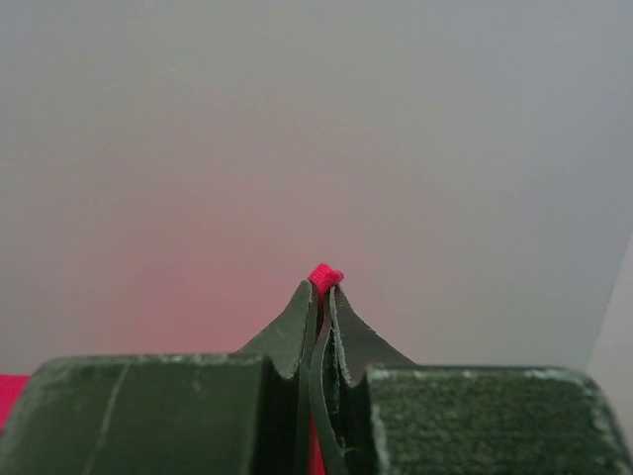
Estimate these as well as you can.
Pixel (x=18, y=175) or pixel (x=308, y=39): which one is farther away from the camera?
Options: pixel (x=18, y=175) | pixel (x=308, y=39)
pixel (x=18, y=175)
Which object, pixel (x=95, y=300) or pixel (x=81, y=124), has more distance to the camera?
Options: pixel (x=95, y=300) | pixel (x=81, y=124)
pixel (x=95, y=300)
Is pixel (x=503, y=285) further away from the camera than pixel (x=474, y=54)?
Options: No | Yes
Yes
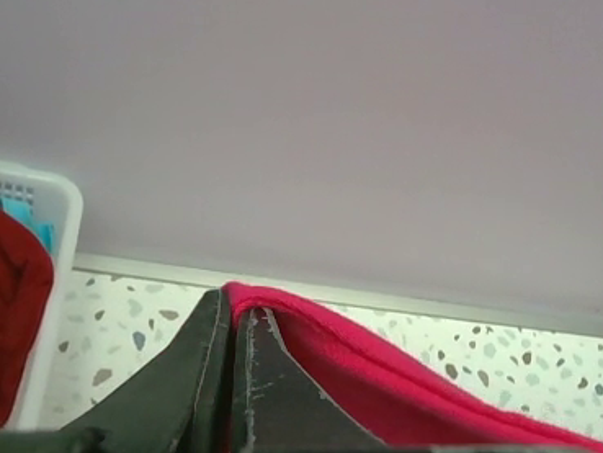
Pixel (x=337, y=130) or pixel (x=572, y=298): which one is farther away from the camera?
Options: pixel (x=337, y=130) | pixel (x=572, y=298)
pixel (x=572, y=298)
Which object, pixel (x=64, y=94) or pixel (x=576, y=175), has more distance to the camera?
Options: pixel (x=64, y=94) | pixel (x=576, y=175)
pixel (x=576, y=175)
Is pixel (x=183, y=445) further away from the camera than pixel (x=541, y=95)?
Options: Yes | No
No
